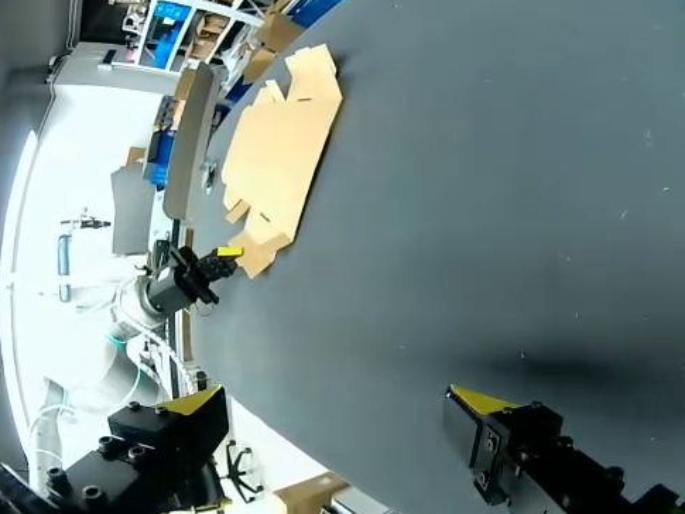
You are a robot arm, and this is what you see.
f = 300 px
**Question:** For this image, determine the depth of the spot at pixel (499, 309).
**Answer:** It's roughly 6.9 in from the lens.

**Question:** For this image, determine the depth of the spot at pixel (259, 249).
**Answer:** It's roughly 17.0 in from the lens.

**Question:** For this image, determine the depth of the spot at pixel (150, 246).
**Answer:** It's roughly 91.8 in from the lens.

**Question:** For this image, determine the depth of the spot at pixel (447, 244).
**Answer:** It's roughly 8.3 in from the lens.

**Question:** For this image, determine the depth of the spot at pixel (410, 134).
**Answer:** It's roughly 9.8 in from the lens.

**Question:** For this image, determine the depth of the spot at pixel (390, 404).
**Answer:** It's roughly 9.0 in from the lens.

